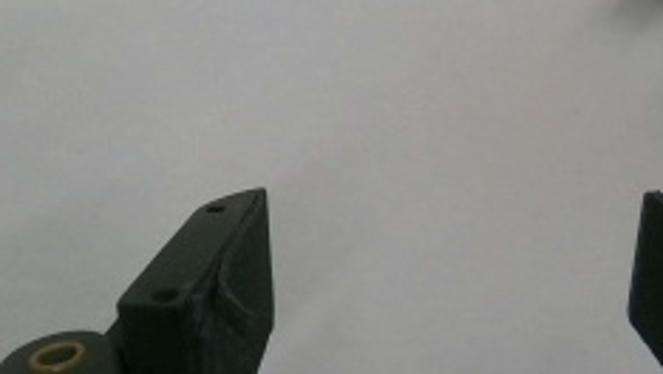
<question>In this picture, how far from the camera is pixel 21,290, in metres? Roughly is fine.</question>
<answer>0.15 m or so.</answer>
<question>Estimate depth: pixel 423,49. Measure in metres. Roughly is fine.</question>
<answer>I'd say 0.24 m.</answer>
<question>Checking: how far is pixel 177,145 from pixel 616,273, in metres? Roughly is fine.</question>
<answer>I'd say 0.16 m.</answer>
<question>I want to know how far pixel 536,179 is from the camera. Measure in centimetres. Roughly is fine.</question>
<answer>It's about 23 cm away.</answer>
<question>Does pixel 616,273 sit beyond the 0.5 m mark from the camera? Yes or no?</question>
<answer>no</answer>
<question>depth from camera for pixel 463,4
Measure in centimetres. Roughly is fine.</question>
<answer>It's about 27 cm away.</answer>
